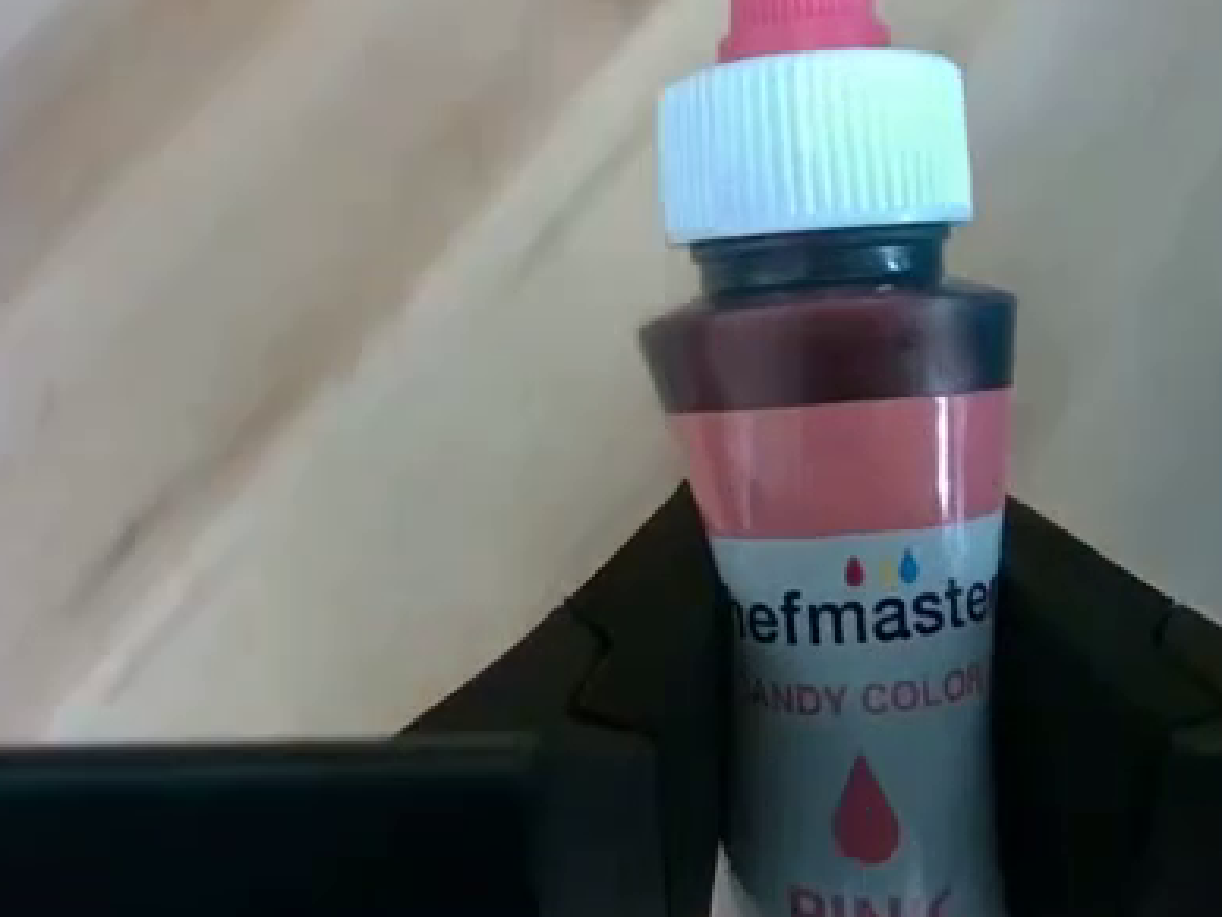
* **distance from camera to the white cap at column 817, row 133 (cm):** 8
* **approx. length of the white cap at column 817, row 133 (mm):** 25
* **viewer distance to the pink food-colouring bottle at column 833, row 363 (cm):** 8
